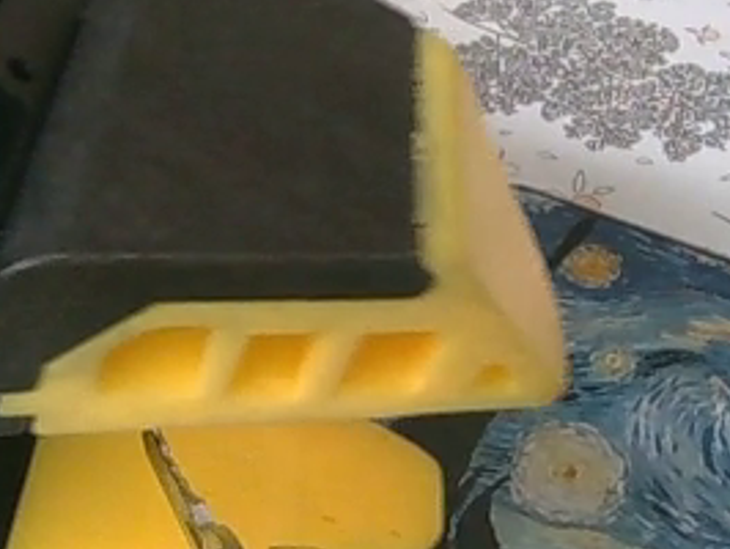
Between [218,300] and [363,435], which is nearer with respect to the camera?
[218,300]

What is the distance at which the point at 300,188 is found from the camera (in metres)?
0.093

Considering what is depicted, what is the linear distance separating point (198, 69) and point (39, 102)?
0.049 ft

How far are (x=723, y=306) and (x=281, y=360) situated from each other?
175mm

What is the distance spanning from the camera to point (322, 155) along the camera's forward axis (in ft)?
0.318

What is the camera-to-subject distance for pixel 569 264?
0.264m

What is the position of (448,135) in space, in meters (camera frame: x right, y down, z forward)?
(0.008, -0.014, 0.106)

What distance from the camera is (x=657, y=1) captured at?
440 mm

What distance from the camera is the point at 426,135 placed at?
10.4 centimetres

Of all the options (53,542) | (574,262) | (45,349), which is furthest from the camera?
(574,262)

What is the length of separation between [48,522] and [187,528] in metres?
0.018

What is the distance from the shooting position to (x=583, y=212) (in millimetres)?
274

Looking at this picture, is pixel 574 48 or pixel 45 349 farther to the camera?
pixel 574 48

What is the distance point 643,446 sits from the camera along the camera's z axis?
0.762ft

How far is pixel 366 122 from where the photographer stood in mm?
102

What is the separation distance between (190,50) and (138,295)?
0.028 meters

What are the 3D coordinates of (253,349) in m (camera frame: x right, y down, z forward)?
(-0.010, 0.007, 0.095)
